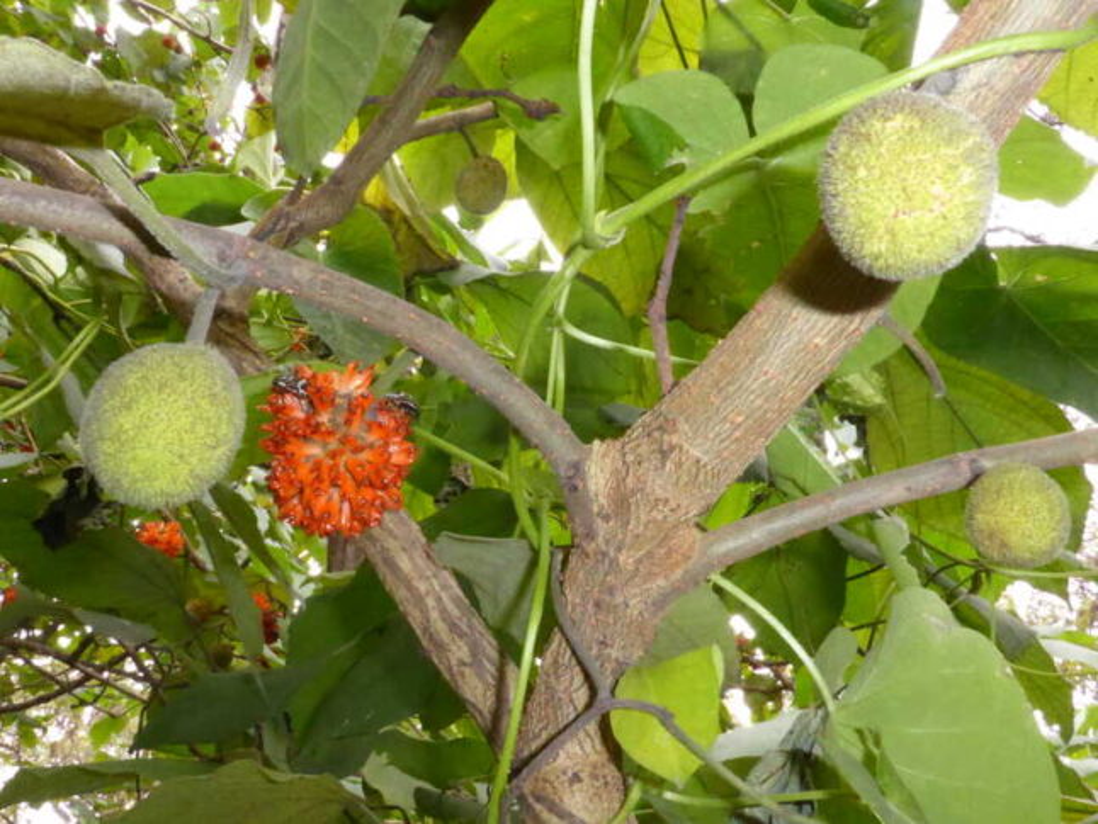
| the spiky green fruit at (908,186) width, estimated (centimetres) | 2.2 |
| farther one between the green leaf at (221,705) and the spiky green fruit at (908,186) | green leaf |
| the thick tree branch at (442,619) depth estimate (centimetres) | 24.2 |
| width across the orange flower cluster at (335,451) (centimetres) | 2.3 |
